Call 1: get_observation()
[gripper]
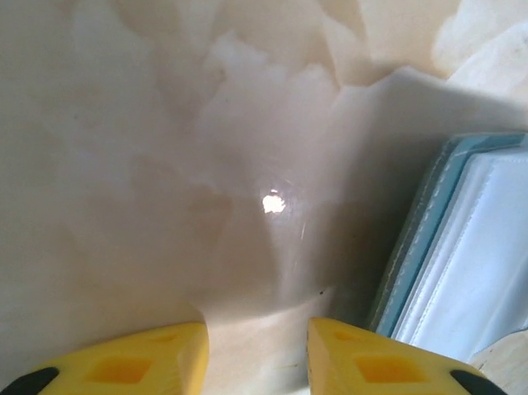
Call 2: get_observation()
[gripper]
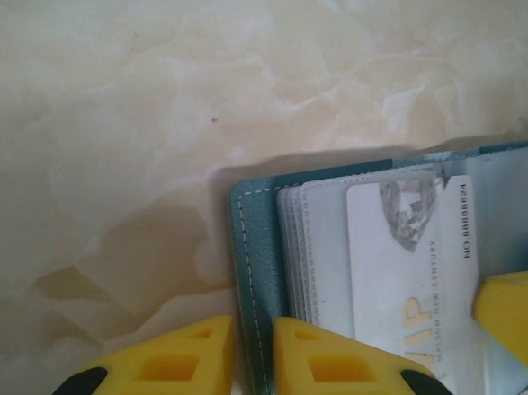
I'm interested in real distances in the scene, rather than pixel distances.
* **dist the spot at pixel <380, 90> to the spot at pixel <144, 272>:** 9.1 centimetres.
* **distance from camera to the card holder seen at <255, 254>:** 9.2 centimetres.
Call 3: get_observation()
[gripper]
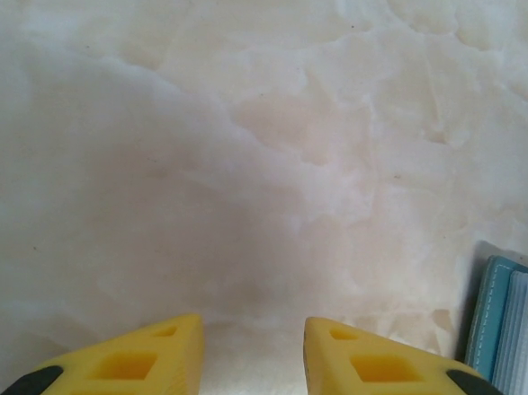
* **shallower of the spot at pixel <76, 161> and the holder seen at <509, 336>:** The spot at pixel <76, 161>.
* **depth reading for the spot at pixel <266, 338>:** 10.7 centimetres.
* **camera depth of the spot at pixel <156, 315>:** 9.4 centimetres.
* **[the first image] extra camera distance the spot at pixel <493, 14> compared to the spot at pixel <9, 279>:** 2.9 centimetres.
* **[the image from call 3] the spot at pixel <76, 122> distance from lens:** 8.8 centimetres.
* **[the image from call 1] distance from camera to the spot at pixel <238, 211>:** 7.8 centimetres.
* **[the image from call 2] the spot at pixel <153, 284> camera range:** 8.5 centimetres.
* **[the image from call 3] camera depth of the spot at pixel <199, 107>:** 10.1 centimetres.
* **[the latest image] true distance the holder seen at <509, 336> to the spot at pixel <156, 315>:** 13.2 centimetres.
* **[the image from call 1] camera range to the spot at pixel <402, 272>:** 9.2 centimetres.
